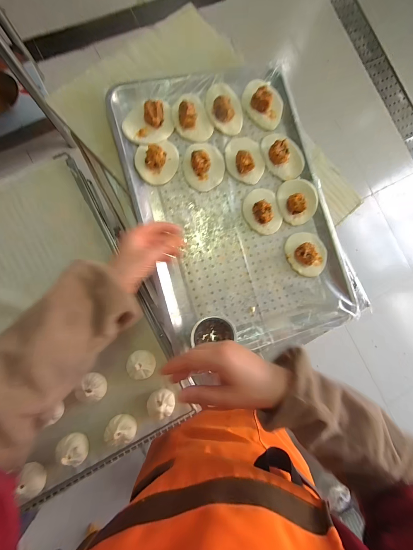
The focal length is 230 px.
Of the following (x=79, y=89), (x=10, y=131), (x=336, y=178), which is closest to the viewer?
(x=79, y=89)

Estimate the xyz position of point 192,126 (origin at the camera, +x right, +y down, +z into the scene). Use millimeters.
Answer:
(-28, -301, 459)

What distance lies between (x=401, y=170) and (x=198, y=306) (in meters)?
1.728

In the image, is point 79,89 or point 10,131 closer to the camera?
point 79,89

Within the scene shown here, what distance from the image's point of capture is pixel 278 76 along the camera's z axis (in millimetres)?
486

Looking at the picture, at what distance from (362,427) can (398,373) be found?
69.86 inches

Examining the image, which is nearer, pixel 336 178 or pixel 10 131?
pixel 336 178

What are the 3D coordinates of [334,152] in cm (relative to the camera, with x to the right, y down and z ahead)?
(96.6, -92.0, 170.1)

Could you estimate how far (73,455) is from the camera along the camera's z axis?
0.402m

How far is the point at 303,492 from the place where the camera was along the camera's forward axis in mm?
235

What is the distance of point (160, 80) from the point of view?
1.497 ft

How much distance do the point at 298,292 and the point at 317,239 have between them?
0.124 metres

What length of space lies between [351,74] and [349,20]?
0.890ft

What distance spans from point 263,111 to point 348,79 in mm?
1551

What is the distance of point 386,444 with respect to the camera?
0.242m

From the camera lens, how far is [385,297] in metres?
1.592

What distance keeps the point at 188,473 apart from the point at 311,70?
7.296 feet

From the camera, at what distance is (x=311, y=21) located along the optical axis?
142.9cm

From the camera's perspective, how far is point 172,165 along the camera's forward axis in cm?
46.2

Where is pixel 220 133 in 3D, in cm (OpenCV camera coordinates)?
(3.0, -30.0, 47.9)

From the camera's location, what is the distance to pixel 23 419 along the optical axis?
0.224 meters

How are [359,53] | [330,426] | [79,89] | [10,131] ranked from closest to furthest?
[330,426] → [79,89] → [10,131] → [359,53]

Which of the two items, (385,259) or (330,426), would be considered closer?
(330,426)
